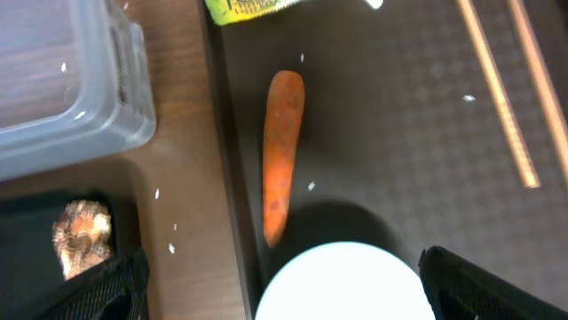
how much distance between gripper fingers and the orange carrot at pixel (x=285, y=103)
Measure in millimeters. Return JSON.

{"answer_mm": 148}

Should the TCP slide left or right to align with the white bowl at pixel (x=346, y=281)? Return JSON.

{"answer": "right"}

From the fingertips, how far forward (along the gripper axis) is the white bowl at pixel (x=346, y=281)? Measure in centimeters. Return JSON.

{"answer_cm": 7.0}

